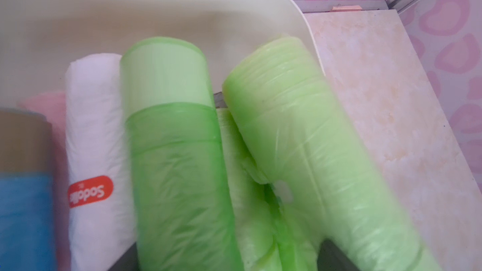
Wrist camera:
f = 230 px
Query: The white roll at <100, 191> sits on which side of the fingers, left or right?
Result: left
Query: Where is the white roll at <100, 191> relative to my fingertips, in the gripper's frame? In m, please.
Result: 0.057 m to the left, then 0.020 m up, then 0.012 m forward
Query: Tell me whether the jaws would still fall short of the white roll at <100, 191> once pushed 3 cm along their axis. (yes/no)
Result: no
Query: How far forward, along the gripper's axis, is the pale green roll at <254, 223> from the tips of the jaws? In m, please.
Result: 0.019 m
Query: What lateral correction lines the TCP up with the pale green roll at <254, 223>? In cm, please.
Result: 1.1 cm to the right
